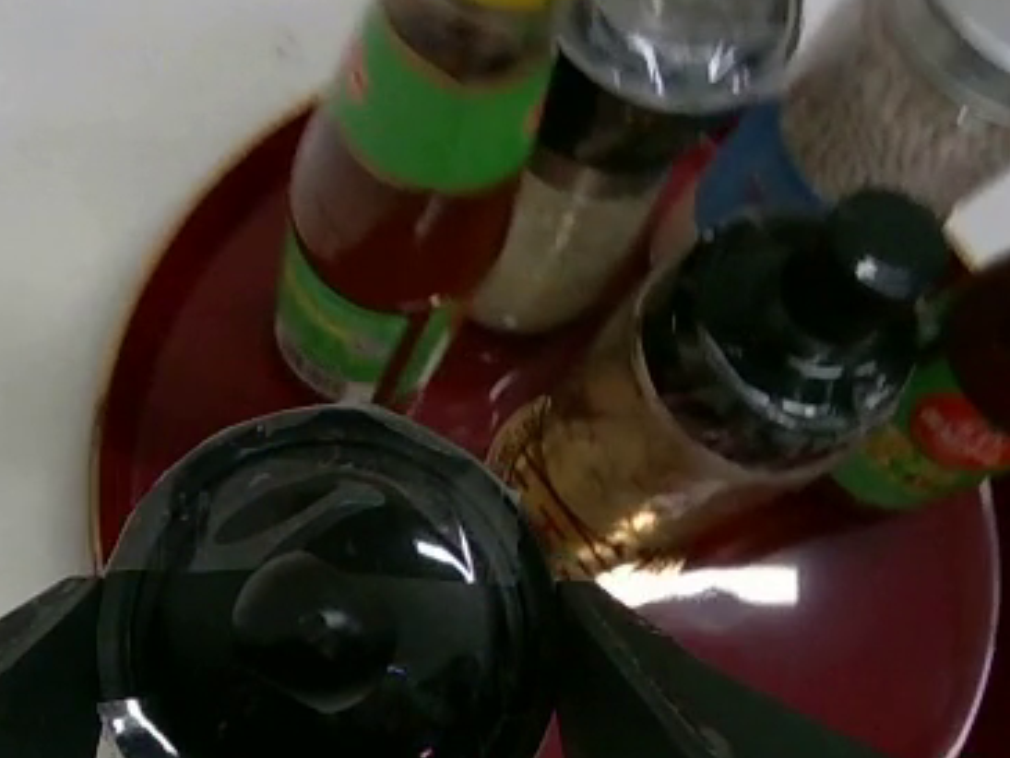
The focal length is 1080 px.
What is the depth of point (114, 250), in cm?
34.1
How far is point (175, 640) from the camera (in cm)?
13.2
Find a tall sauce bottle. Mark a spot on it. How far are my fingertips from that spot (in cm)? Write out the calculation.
Where the fingertips would meet: at (329, 606), depth ≈ 14.9 cm
Tall sauce bottle: at (419, 139), depth ≈ 20.0 cm
Ahead = object depth - fingertip depth = 20.0 - 14.9 = 5.1 cm
Right of the fingertips ≈ 1.5 cm
Down from the fingertips ≈ -8.1 cm
Total distance = sqrt(ahead^2 + right^2 + down^2) = sqrt(5.1^2 + 1.5^2 + (-8.1)^2) = 9.7 cm
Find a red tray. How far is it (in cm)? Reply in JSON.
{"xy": [886, 629], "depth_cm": 34.2}
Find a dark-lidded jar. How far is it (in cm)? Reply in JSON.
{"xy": [676, 40], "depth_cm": 22.6}
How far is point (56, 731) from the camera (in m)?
0.12
